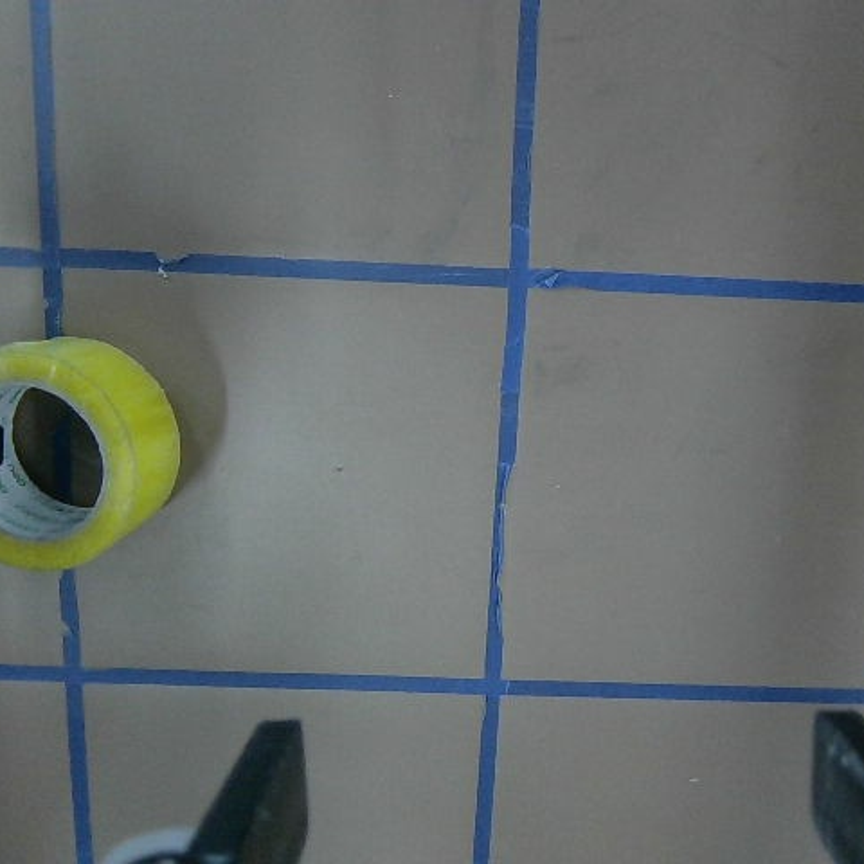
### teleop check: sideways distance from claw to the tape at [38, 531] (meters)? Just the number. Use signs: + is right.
-0.245

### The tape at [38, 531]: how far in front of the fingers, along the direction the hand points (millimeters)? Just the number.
267

